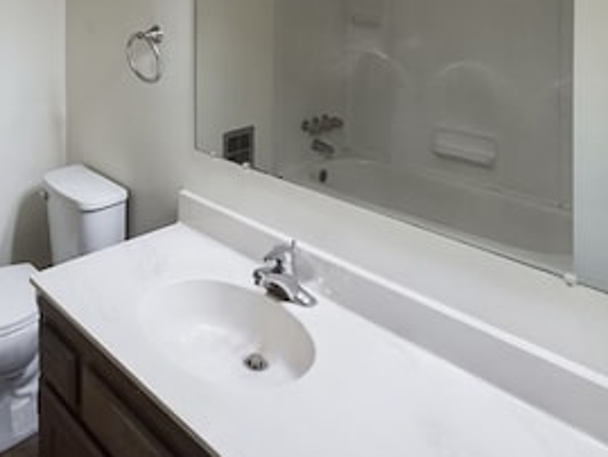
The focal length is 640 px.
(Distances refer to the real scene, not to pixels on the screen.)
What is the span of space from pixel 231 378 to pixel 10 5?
1640mm

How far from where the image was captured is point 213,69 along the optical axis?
184 centimetres

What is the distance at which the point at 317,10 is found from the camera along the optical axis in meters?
1.61

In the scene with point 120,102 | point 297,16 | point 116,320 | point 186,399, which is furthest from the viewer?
point 120,102

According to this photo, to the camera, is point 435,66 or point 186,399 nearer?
point 186,399

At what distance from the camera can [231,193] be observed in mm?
1870

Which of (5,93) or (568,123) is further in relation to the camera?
(5,93)

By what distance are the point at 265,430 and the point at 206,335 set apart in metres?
0.52

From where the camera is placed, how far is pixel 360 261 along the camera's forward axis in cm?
161

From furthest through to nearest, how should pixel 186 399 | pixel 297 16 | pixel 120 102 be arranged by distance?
pixel 120 102 → pixel 297 16 → pixel 186 399

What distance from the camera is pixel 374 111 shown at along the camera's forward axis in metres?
1.56

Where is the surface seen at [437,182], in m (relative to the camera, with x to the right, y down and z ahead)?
(0.26, -0.11, 1.47)

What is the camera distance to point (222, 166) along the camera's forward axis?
1880 mm

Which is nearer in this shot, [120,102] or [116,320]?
[116,320]

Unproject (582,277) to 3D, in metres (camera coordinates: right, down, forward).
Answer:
(0.46, 0.07, 1.30)

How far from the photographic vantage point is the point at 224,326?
1637 mm

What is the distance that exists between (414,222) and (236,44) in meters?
0.71

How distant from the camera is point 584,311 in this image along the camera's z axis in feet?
4.30

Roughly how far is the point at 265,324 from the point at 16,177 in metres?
1.35

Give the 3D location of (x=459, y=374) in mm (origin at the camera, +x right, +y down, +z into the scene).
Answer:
(276, 270, 1406)

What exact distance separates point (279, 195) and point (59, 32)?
1.27 m

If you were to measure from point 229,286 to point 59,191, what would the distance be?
2.84ft

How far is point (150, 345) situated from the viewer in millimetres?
1317
